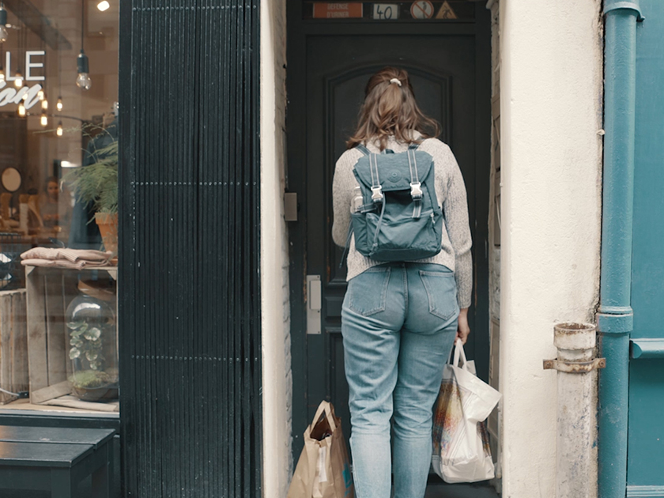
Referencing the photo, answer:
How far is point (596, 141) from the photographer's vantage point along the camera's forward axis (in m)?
2.36

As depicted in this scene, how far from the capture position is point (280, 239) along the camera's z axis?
9.21 feet

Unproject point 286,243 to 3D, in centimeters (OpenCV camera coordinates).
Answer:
(-24, -3, 303)

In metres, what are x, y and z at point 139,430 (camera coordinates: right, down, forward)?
(-0.85, 0.80, 2.55)

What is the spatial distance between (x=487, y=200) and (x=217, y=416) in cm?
173

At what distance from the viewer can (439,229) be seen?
7.29ft

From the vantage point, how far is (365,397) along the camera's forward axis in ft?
7.68

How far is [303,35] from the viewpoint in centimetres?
304

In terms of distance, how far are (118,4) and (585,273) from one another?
2405mm

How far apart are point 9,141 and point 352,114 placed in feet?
5.73

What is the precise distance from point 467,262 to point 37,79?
7.49ft

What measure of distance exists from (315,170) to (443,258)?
3.48ft

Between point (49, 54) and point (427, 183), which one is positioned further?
point (49, 54)

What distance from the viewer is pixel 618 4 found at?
2242 millimetres

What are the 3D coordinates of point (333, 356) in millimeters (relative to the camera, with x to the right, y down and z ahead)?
(7, 586, 3124)

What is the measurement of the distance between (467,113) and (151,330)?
1923mm

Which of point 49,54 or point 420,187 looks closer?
point 420,187

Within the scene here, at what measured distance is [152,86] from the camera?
253 centimetres

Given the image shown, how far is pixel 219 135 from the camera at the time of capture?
249 cm

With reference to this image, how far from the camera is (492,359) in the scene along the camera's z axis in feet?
9.75

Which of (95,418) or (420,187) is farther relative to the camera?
(95,418)
